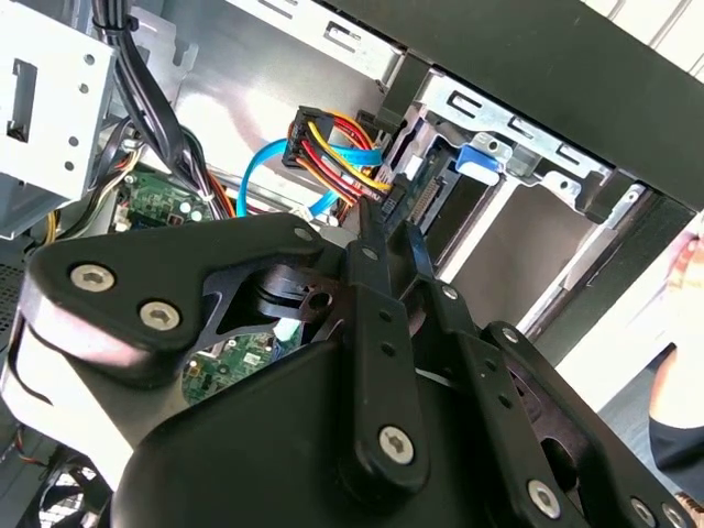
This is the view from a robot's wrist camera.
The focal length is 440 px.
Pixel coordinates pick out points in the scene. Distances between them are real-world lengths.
Can you measure pixel [565, 287] to pixel [362, 330]?
=> 14.0 cm.
Can you measure pixel [283, 205] to pixel [30, 222]?
=> 17.7 cm.
Can you measure pixel [246, 41] to pixel [530, 46]?
=> 21.2 cm.
Estimate the extra distance from the camera to pixel [565, 287] compared with pixel [362, 330].
=> 10.5 cm.
At what distance from the camera does pixel [283, 205] appear?
=> 34.6 cm.
Depth to pixel [167, 63], please.
=> 23.9 cm.
